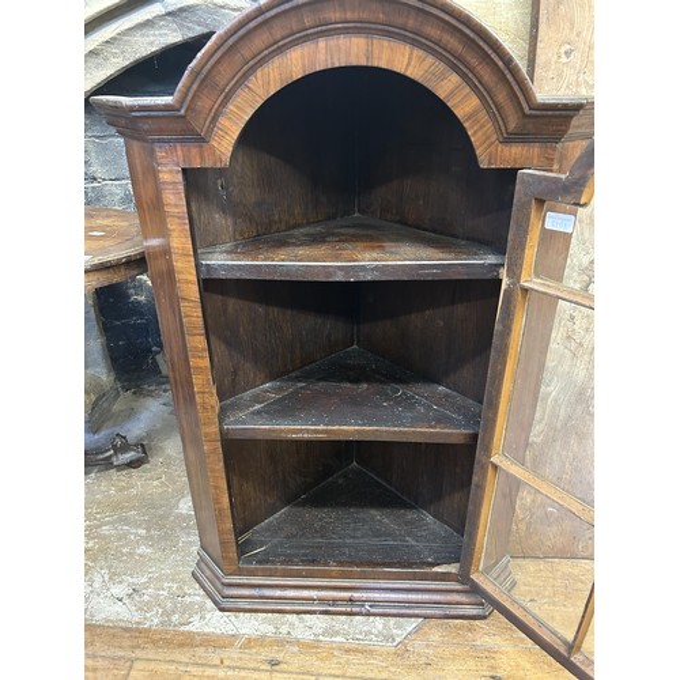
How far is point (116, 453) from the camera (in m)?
1.786
